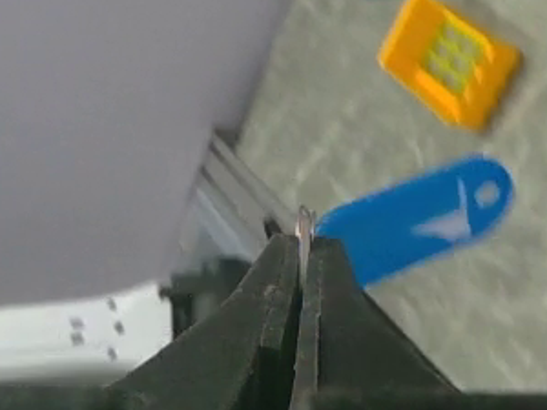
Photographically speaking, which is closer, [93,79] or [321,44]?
[321,44]

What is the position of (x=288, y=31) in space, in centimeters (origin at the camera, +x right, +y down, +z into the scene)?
(1.6, -17.4, 78.5)

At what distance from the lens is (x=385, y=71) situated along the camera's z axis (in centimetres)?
65.1

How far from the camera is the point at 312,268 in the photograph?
0.396 ft

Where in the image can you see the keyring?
[416, 225]

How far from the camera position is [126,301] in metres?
0.570

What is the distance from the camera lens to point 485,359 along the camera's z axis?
1.744 ft

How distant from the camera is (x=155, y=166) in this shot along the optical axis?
2.842ft

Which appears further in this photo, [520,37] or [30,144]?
[30,144]

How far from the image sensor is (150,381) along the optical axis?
0.266ft

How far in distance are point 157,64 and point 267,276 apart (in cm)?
71.5

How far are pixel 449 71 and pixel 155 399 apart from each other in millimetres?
540

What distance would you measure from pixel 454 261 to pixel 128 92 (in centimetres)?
40.0

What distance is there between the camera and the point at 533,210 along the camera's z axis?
0.508 m

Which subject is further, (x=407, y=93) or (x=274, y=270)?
(x=407, y=93)

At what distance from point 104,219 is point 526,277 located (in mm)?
501

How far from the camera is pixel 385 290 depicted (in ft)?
2.047

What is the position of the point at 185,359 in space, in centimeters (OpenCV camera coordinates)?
(-0.9, 1.7, 8.8)
